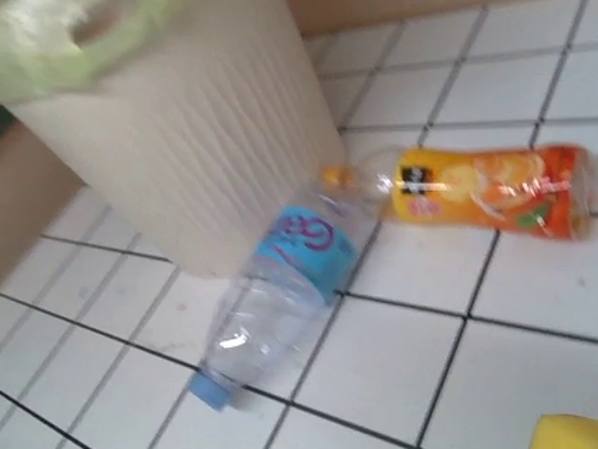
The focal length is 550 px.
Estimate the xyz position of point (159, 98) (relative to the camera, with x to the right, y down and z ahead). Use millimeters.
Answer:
(-96, -87, 372)

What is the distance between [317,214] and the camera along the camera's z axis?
426 millimetres

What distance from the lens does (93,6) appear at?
31.9 centimetres

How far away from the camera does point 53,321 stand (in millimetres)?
600

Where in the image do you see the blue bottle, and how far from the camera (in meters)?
[283, 284], 0.408 meters

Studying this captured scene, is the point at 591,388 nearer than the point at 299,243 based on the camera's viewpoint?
Yes

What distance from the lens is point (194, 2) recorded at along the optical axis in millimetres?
348

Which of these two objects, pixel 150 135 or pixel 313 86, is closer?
pixel 150 135

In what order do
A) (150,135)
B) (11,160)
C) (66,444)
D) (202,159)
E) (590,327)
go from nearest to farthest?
(590,327), (150,135), (202,159), (66,444), (11,160)

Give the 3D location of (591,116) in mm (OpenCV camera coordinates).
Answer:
(236, -88, 471)

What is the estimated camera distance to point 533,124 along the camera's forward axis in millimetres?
492

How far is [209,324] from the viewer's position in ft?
1.617

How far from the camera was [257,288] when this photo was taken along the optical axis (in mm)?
409

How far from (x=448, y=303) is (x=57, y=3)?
0.324 m

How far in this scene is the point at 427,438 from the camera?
0.346 m

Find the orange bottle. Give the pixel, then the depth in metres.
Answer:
[493, 188], 0.388 metres

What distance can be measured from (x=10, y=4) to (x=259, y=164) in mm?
208

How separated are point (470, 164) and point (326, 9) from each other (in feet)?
1.410

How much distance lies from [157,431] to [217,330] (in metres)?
0.104
